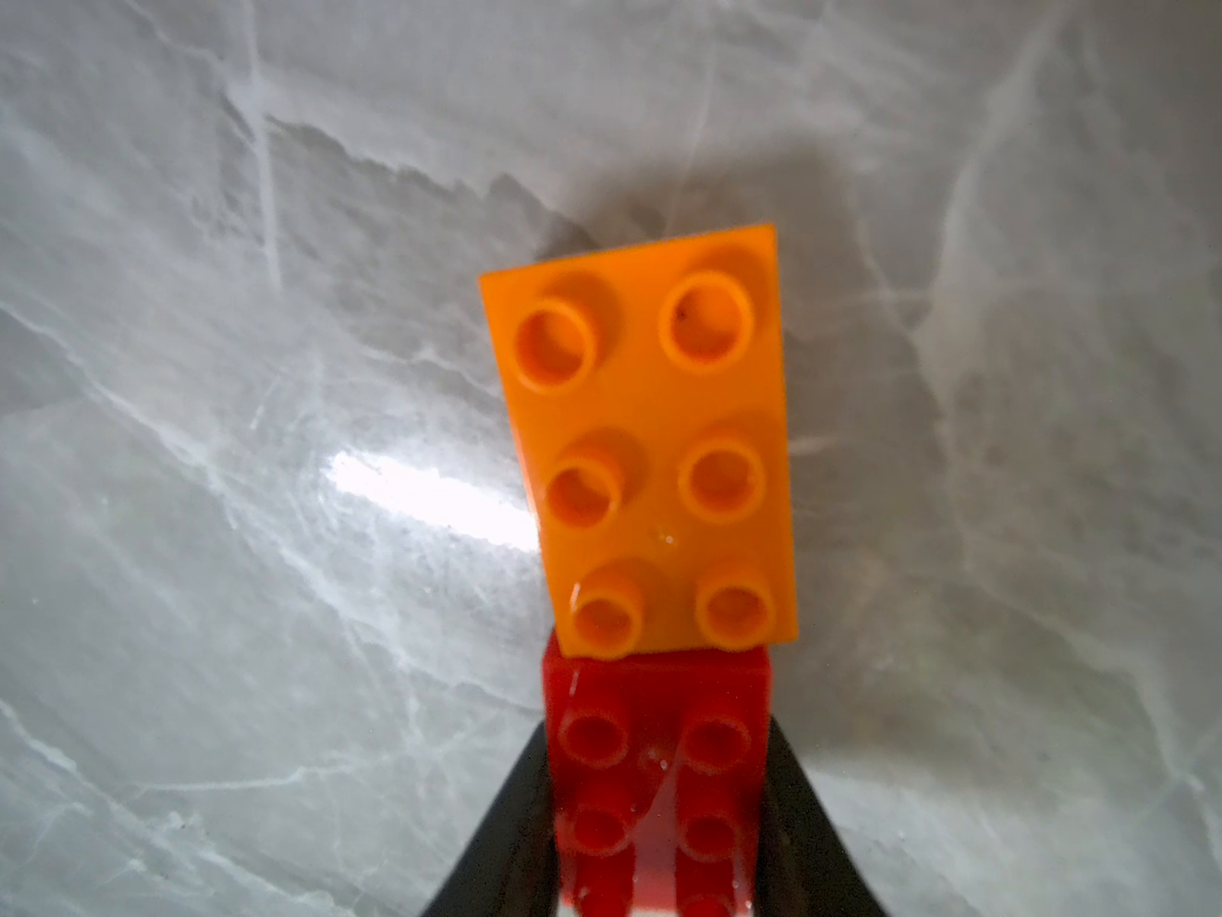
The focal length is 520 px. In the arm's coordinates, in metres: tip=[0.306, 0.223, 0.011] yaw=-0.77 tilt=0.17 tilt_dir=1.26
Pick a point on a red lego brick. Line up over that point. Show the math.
Red lego brick: at (657, 763)
Going straight down, the gripper lands at: (642, 750)
Gap right in the image ≈ 0.004 m
Gap up in the image ≈ 0.015 m (as if seen from straight overhead; perspective puts the point's pixel below the landing spot)
Image right, in the arm's axes = (cos(yaw), sin(yaw)) = (cos(-0.77), sin(-0.77)) = (0.718, -0.696)
Image up, in the arm's axes = (-sin(yaw), cos(yaw)) = (0.696, 0.718)
Move = gap right × image right + gap up × image up = 0.004 × (0.718, -0.696) + 0.015 × (0.696, 0.718) = (0.013, 0.008) m
Goal = tip + move = (0.306, 0.223) + (0.013, 0.008) = (0.319, 0.231) m
Distance to move = √(0.013² + 0.008²) = 0.015 m
Lined up before moving (within 0.02 m)? 0.015 < 0.02, so yes
